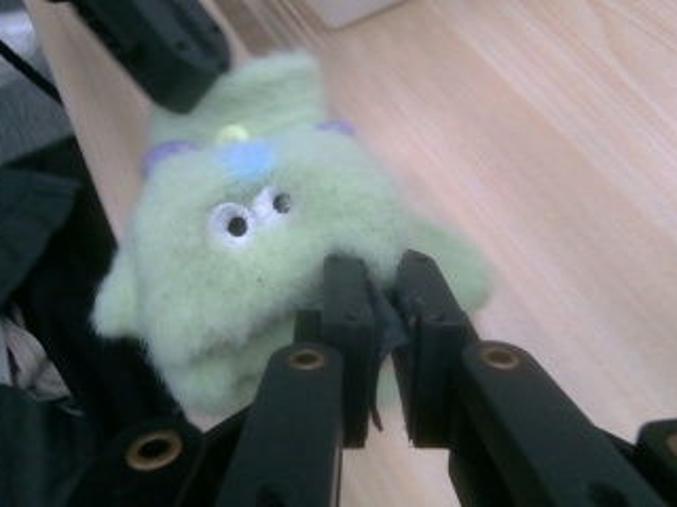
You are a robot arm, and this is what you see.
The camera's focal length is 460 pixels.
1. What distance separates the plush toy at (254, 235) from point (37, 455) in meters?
0.220 m
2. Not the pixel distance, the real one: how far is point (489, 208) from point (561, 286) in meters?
0.041 m
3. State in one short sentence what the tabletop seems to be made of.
The tabletop seems to be made of light wood or a wood-look laminate.
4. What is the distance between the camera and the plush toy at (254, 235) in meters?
0.095 m
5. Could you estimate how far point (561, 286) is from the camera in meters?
0.173 m
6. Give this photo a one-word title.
Plushie
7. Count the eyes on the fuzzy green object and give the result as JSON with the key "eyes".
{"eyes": 2}
